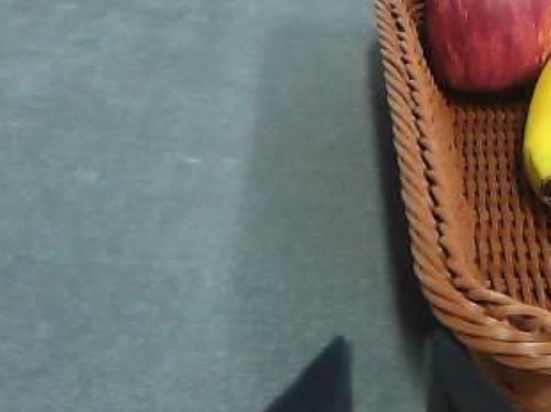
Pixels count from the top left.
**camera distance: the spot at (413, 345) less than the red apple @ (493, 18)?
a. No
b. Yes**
b.

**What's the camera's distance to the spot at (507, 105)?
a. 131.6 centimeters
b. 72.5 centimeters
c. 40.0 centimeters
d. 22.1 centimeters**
c.

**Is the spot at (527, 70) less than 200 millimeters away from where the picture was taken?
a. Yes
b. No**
b.

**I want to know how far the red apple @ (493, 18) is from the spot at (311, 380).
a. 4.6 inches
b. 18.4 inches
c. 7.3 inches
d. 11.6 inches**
d.

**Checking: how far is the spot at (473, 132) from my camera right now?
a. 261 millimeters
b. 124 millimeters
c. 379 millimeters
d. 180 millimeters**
c.

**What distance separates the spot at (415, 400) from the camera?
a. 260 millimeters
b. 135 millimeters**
a.

